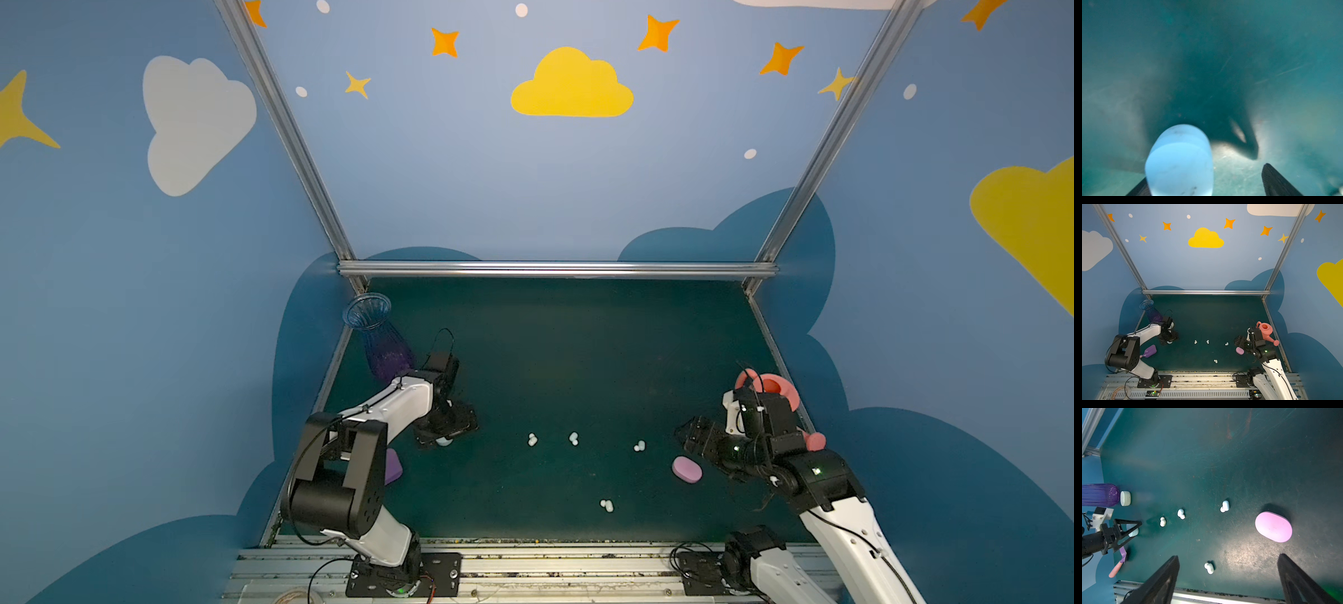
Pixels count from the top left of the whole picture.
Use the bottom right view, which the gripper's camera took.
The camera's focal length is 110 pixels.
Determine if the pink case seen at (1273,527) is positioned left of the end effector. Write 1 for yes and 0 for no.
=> 0
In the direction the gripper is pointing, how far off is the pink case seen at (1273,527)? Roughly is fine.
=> 0.08 metres
